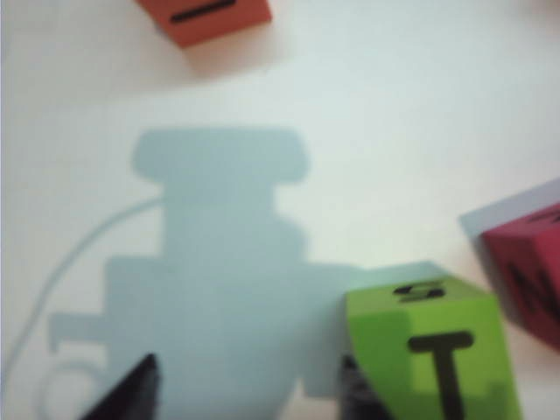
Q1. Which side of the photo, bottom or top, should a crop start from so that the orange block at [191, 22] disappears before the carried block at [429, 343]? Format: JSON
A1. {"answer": "top"}

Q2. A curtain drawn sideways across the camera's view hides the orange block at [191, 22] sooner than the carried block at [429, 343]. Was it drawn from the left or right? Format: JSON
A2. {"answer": "left"}

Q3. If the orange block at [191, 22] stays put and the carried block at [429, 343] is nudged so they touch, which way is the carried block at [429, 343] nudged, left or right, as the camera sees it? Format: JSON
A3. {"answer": "left"}

